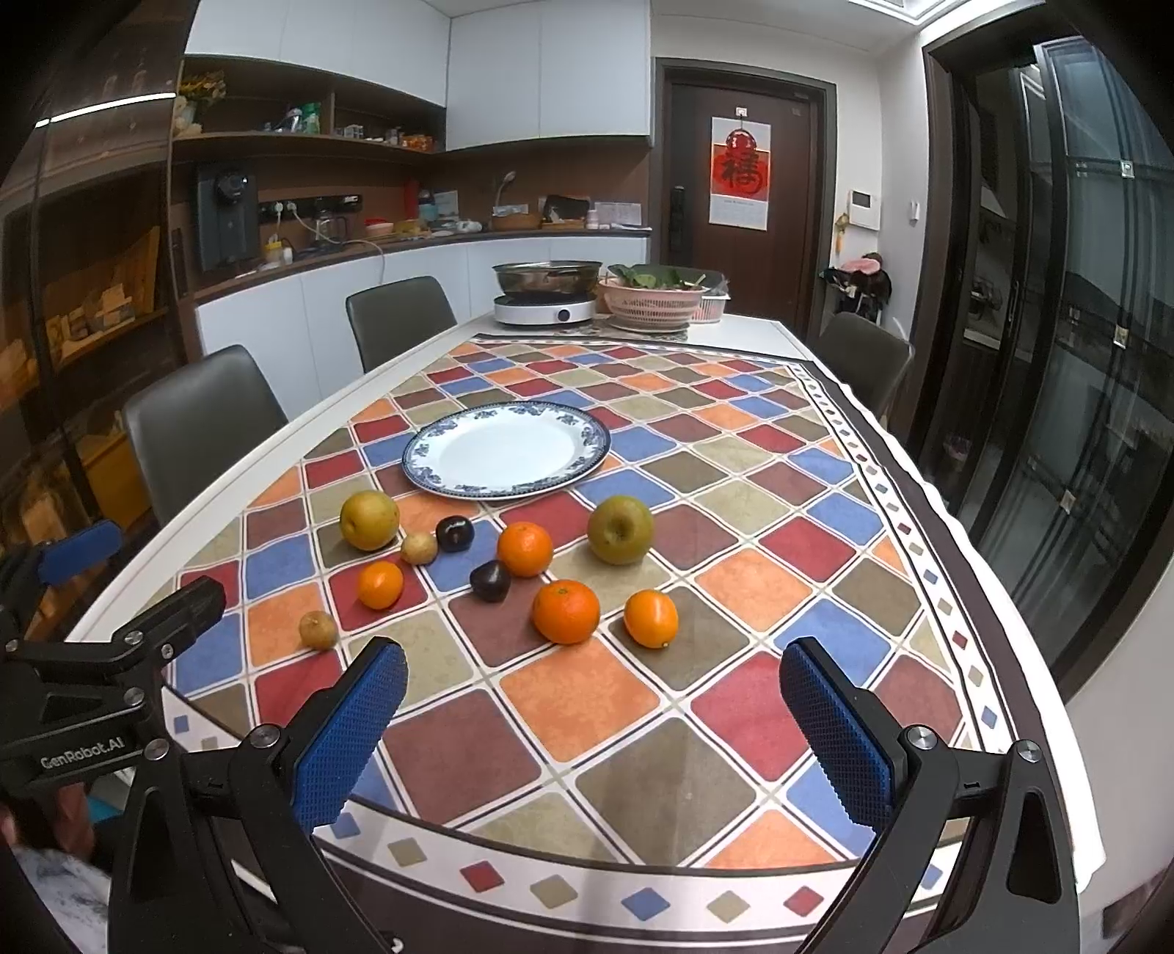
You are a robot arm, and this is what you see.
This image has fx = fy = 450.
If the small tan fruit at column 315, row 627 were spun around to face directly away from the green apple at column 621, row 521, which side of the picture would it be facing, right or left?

Left.

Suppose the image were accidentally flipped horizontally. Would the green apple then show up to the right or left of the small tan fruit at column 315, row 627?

Left.

